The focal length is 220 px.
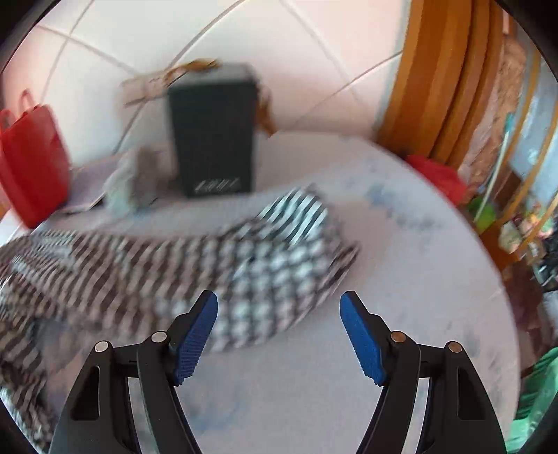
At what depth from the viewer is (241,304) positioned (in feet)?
0.74

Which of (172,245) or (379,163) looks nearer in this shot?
(172,245)

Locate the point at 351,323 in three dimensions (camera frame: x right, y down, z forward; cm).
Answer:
(3.6, 4.3, 9.5)

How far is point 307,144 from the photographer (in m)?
0.49

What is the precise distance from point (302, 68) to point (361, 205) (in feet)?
1.59

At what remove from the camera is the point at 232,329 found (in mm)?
214

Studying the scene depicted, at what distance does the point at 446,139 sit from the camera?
1.948 ft

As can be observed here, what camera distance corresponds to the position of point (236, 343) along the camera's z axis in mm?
206

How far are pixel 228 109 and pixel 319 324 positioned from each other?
0.922 feet

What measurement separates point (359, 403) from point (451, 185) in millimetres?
787

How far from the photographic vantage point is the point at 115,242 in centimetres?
26.9

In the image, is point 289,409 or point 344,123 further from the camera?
point 344,123

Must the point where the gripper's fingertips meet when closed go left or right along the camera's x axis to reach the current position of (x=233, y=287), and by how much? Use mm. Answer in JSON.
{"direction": "left", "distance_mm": 52}

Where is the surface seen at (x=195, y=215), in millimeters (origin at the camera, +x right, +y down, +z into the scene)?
(-127, -32, 314)

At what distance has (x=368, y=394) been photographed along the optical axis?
0.17m

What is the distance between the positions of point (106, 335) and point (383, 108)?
38.33 inches

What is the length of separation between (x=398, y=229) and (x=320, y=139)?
315 mm

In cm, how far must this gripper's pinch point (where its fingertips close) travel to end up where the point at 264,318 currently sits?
10.5

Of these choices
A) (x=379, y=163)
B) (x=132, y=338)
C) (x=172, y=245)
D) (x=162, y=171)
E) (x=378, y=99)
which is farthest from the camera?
(x=378, y=99)

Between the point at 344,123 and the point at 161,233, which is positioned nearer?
the point at 161,233

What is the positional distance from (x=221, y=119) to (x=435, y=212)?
1.476ft

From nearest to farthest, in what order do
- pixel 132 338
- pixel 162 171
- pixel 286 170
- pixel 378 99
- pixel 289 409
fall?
1. pixel 289 409
2. pixel 132 338
3. pixel 162 171
4. pixel 286 170
5. pixel 378 99

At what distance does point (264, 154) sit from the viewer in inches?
17.28

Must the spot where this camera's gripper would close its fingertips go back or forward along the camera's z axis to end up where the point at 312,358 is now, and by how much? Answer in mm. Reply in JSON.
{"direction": "forward", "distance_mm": 73}

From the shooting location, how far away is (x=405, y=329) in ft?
0.73

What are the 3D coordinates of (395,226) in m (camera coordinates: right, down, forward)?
(0.206, -0.017, 0.334)

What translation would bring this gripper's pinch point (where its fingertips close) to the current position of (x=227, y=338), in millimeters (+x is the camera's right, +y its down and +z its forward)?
(-55, 73, 79)
